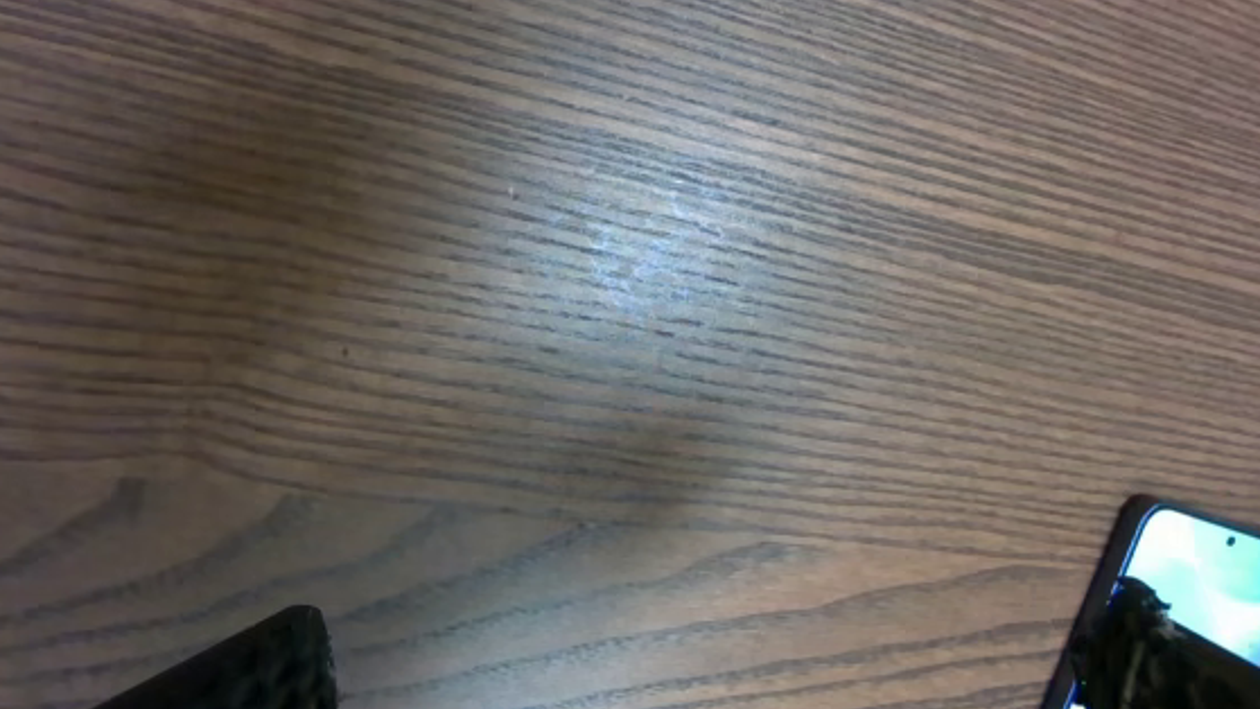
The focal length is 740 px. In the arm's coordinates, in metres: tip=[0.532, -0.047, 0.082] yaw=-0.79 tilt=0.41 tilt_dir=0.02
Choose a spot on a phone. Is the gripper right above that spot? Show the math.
Phone: pixel (1222, 570)
Where the gripper would land: (585, 471)
Gap right in the image ≈ 0.200 m
Gap up in the image ≈ -0.044 m
Image right, in the arm's axes = (cos(yaw), sin(yaw)) = (cos(-0.79), sin(-0.79)) = (0.704, -0.710)
Image up, in the arm's axes = (-sin(yaw), cos(yaw)) = (0.710, 0.704)
Move = gap right · image right + gap up · image up = 0.200 · (0.704, -0.710) + (-0.044) · (0.710, 0.704) = (0.110, -0.173) m
Goal = tip + move = (0.532, -0.047) + (0.110, -0.173) = (0.642, -0.220) m
Length of the move = √(0.110² + (-0.173)²) = 0.205 m
Lined up (within 0.02 m)? 0.205 ≥ 0.02, so no
